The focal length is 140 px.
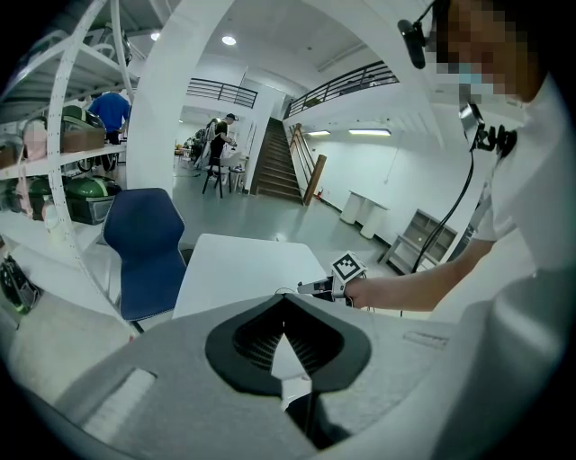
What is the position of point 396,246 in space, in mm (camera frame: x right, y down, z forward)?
(2167, 377, 2228)

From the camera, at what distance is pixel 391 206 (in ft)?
8.165

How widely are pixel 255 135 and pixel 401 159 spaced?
3.237m

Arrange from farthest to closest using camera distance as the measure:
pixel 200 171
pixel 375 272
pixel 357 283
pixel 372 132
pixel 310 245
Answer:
1. pixel 200 171
2. pixel 372 132
3. pixel 375 272
4. pixel 310 245
5. pixel 357 283

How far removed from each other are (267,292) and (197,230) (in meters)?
1.230

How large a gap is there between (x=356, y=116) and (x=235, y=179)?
3.247 m

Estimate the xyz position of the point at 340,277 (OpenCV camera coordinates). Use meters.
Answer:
(0.131, 0.120, 0.303)

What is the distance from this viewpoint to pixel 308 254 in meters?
0.768

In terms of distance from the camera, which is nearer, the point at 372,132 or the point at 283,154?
the point at 372,132

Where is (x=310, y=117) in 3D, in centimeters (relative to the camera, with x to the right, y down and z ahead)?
(76.3, -341.2, 346.8)

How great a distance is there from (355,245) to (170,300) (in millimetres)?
2420

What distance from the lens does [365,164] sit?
306.0 cm

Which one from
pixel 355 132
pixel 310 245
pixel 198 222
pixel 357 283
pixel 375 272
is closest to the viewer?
pixel 357 283

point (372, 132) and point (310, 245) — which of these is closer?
point (310, 245)

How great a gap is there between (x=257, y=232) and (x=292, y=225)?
0.669 meters

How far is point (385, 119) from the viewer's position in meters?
2.134

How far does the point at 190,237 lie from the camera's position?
1.178 m

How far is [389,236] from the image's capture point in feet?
8.232

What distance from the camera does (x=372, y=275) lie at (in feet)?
6.348

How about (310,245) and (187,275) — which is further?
(310,245)

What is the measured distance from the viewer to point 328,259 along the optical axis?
1626 millimetres

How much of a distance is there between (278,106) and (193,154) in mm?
4276

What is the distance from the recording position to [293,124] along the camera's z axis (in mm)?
4311
